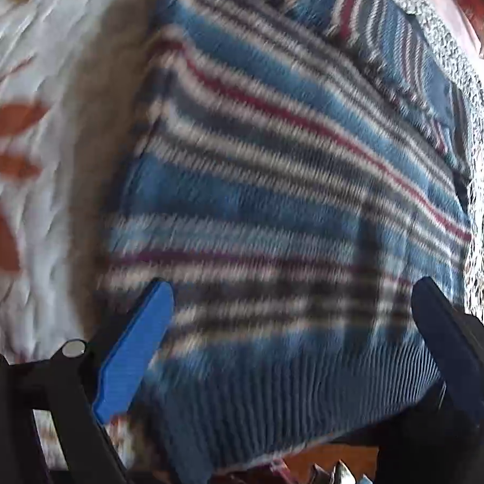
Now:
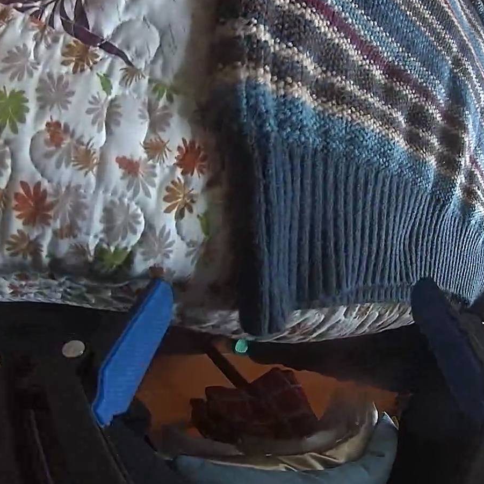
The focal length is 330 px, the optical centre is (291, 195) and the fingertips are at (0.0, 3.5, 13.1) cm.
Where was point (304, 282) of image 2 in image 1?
[217, 460]
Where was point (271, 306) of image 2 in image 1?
out of view
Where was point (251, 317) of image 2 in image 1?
out of view
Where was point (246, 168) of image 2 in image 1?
[150, 421]
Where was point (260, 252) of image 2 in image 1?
[174, 464]
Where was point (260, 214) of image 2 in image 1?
[167, 444]
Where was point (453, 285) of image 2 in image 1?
[386, 403]
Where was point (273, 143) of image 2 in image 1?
[165, 400]
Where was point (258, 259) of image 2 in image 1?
[174, 467]
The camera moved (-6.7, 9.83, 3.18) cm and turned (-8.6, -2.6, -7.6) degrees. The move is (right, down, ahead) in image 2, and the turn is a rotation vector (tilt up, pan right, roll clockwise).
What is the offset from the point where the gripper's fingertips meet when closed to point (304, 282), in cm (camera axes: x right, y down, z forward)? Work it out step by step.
In image 1: (217, 460)
Lens distortion: too large to triangulate
Depth by eye ≈ 15.3 cm
Right of the camera = (x − centre x) × depth / focal length = (304 − 291) × 15.3 / 330 = 0.6 cm
Down from the camera = (y − centre y) × depth / focal length = (282 − 195) × 15.3 / 330 = 4.0 cm
From the fingertips = (right, down, depth) − fingertips = (0.6, 4.0, 15.3) − (0.0, 3.5, 13.1) = (0.6, 0.5, 2.2) cm
Is that point where the fingertips would close? no
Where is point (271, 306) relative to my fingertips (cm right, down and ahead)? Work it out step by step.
In image 1: out of view, so can't triangulate
Depth by eye ≈ 12.8 cm
Right of the camera ≈ -0.8 cm
Down from the camera ≈ 4.5 cm
From the fingertips = (right, down, depth) − fingertips = (-0.8, 4.5, 12.8) − (0.0, 3.5, 13.1) = (-0.8, 1.0, -0.3) cm
Is that point where the fingertips would close? yes
